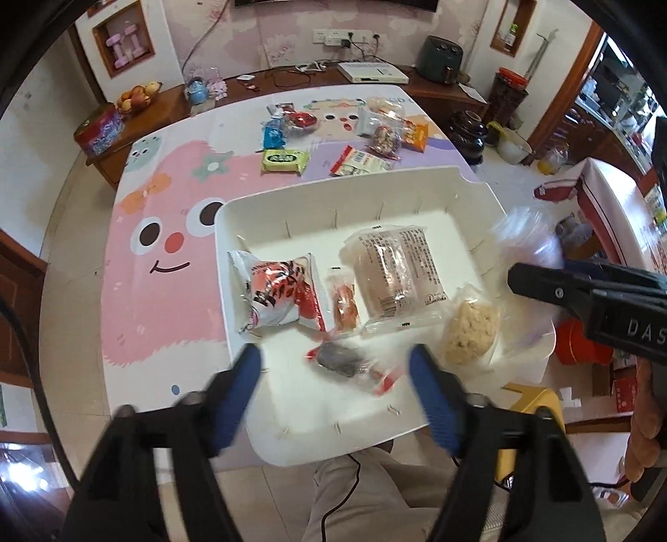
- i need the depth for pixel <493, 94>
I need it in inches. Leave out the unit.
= 42.8
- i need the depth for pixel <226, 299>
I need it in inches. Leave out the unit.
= 8.1
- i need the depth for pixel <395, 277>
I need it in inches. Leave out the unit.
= 10.1
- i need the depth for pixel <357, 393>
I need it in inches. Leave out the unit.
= 10.0
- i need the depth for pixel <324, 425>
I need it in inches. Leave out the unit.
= 9.4
